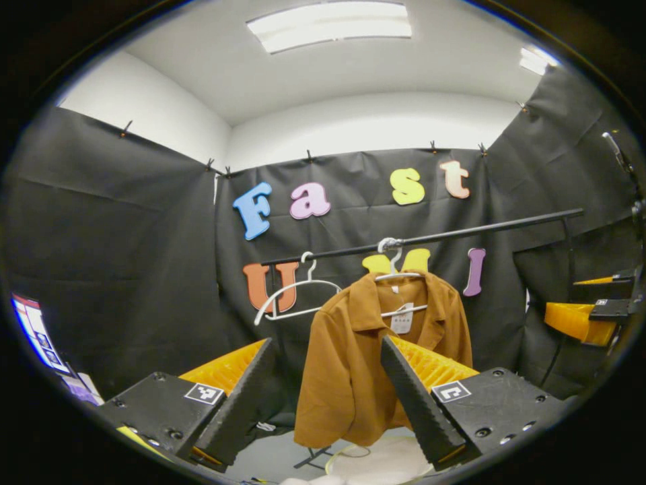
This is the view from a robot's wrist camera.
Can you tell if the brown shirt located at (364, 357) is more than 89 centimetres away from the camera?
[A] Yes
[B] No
[B] No
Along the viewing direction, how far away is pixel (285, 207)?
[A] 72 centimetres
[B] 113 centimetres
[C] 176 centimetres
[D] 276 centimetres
[B] 113 centimetres
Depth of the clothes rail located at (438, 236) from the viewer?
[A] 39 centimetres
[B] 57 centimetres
[A] 39 centimetres
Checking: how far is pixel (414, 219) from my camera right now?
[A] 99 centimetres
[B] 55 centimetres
[A] 99 centimetres
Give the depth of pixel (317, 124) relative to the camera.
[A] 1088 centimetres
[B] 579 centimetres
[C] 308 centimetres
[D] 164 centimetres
[D] 164 centimetres
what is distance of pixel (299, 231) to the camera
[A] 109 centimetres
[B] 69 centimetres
[A] 109 centimetres
